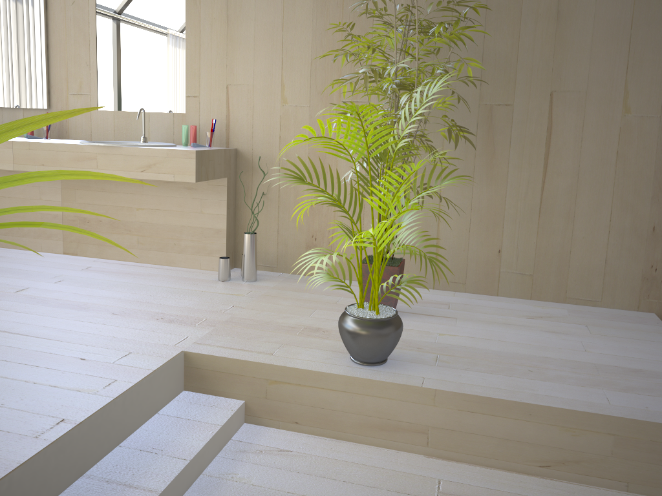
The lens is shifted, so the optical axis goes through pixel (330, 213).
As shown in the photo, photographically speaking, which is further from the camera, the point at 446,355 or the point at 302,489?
the point at 446,355

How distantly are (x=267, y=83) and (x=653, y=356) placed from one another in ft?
8.19

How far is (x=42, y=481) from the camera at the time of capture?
1.59 metres

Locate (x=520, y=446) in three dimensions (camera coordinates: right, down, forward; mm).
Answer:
(668, 821, 2016)

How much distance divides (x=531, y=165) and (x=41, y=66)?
128 inches

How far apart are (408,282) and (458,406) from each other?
51cm

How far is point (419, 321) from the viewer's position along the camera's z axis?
2799 mm

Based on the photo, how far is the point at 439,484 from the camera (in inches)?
76.6

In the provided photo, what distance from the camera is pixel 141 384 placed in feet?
6.70

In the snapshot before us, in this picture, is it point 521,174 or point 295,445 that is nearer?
point 295,445

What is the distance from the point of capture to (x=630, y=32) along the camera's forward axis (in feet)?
9.69

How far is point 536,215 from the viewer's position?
3.19m

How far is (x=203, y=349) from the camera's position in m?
2.35

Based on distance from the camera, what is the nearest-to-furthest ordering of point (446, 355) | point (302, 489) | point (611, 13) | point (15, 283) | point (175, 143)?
1. point (302, 489)
2. point (446, 355)
3. point (611, 13)
4. point (15, 283)
5. point (175, 143)

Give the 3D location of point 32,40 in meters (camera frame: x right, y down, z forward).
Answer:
(-2.02, -1.17, 3.87)

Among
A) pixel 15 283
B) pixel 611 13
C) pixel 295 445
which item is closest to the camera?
pixel 295 445

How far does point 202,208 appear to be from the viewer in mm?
3578

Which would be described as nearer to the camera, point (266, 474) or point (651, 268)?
point (266, 474)

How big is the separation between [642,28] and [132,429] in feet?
9.88

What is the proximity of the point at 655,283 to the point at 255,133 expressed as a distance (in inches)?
95.6

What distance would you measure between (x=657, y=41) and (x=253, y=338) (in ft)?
8.21

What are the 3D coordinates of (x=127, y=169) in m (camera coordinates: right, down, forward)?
(-1.15, -0.25, 3.23)

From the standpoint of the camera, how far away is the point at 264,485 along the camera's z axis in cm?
190
